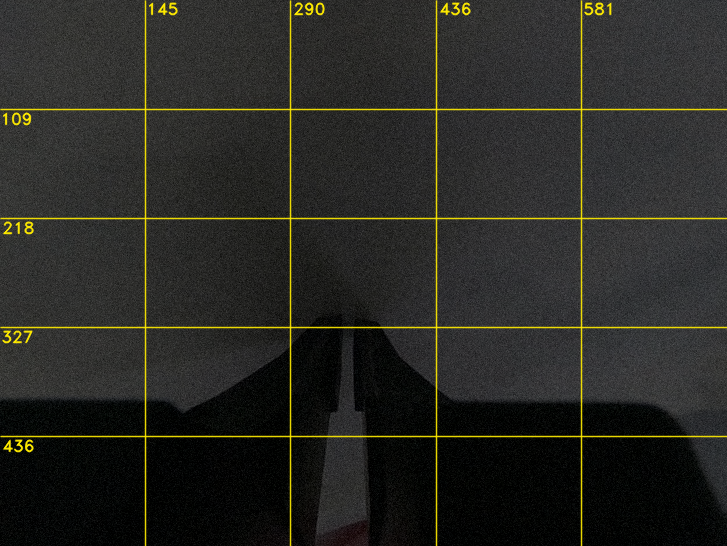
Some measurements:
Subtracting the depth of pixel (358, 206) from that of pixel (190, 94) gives -3 cm.
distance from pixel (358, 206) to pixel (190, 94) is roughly 5 cm
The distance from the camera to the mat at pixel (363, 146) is 12 cm.
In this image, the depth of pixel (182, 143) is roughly 10 cm.
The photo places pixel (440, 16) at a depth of 11 cm.
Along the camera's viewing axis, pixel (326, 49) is 10 cm out.
